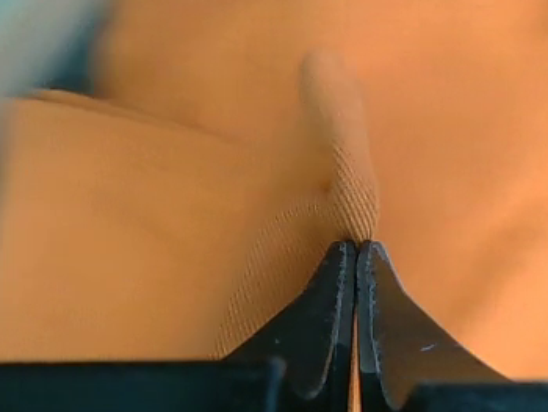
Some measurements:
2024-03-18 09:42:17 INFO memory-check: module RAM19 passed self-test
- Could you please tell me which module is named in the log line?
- The module named in the log line is RAM19.
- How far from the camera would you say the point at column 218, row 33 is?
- about 242 millimeters
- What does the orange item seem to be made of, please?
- It seems to be made of woven or knitted fabric.
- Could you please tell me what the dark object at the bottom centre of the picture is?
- It is a gripper with two dark, tapered fingers.
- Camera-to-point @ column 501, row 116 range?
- about 256 millimeters
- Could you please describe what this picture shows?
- A close-up view shows the dark tips of a gripper pinching a fold of orange fabric, with a blurry pale bluish-grey area in the top left corner.
